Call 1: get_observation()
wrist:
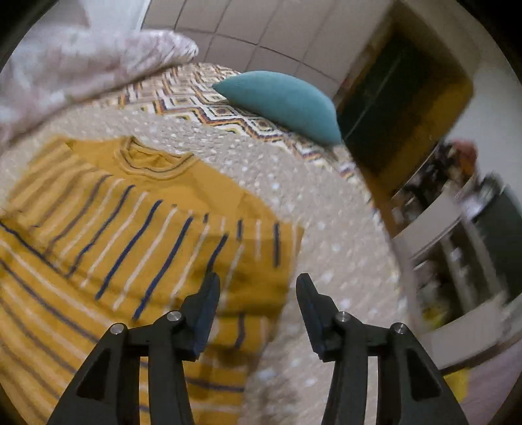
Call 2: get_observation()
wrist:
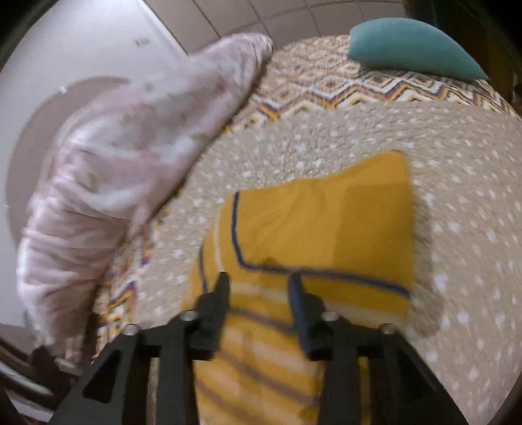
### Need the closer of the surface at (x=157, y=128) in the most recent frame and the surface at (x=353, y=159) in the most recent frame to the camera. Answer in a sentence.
Between the surface at (x=353, y=159) in the most recent frame and the surface at (x=157, y=128) in the most recent frame, the nearer to the camera turns out to be the surface at (x=353, y=159) in the most recent frame.

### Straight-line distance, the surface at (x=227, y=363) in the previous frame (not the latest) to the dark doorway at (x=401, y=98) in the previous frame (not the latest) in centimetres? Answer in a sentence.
The real-world distance between the surface at (x=227, y=363) in the previous frame (not the latest) and the dark doorway at (x=401, y=98) in the previous frame (not the latest) is approximately 336.0 cm.

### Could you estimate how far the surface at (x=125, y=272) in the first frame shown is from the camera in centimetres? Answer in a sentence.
From where the picture was taken, the surface at (x=125, y=272) in the first frame shown is about 14.5 cm away.

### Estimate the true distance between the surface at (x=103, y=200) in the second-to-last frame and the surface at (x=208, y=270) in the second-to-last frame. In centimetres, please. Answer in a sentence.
Going straight from the surface at (x=103, y=200) in the second-to-last frame to the surface at (x=208, y=270) in the second-to-last frame covers 14.1 cm.

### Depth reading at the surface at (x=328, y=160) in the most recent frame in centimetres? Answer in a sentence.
The distance from the camera to the surface at (x=328, y=160) in the most recent frame is 26.2 cm.

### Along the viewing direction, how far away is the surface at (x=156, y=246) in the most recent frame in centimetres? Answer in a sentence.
The surface at (x=156, y=246) in the most recent frame is at a depth of 33.9 cm.

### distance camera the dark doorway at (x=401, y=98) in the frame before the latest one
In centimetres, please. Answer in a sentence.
The scene depth at the dark doorway at (x=401, y=98) in the frame before the latest one is 188.7 cm.

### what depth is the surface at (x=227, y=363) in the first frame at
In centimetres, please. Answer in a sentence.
The surface at (x=227, y=363) in the first frame is at a depth of 14.2 cm.

